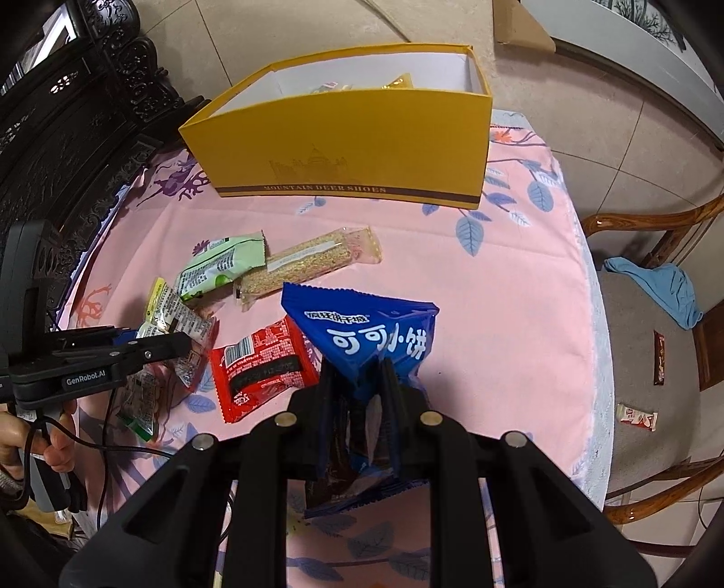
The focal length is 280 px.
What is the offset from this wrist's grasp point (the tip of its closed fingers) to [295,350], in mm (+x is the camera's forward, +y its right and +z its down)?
(56, -45, 0)

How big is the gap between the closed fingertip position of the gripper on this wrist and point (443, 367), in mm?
77

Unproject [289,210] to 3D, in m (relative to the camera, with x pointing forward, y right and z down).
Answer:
(0.285, -0.076, -0.093)

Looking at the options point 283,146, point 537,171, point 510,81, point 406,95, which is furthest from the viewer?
point 510,81

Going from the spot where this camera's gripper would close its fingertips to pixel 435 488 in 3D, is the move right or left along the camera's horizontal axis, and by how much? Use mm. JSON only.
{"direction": "right", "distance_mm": 18}

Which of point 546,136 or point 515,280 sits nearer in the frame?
point 515,280

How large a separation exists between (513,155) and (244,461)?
1.239 ft

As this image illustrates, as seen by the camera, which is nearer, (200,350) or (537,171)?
(200,350)

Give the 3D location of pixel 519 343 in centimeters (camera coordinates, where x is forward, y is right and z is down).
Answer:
(17.6, 11.6, 3.4)

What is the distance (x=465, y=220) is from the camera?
23.7 cm

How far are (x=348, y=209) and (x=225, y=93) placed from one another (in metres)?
0.26

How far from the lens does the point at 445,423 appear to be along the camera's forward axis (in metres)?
0.07

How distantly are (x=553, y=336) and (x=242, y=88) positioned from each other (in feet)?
1.57

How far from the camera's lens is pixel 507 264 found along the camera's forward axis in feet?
0.68

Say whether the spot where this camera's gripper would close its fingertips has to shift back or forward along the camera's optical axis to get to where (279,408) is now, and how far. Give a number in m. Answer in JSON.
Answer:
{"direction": "forward", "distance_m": 0.056}

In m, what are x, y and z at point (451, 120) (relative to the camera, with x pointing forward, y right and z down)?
(0.168, 0.068, -0.131)

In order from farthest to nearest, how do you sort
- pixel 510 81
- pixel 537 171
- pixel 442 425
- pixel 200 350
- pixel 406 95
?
pixel 510 81
pixel 537 171
pixel 200 350
pixel 406 95
pixel 442 425

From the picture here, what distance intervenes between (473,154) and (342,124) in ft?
0.36

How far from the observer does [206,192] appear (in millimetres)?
350

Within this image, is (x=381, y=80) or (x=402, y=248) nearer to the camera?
(x=402, y=248)

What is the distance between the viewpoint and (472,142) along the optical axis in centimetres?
17.9

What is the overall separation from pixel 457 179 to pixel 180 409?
1.040 feet

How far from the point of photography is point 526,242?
21.3 centimetres

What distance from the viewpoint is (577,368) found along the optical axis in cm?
15.5

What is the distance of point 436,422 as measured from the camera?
0.245 feet

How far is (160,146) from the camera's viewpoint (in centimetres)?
40.5

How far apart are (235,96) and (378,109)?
26.4cm
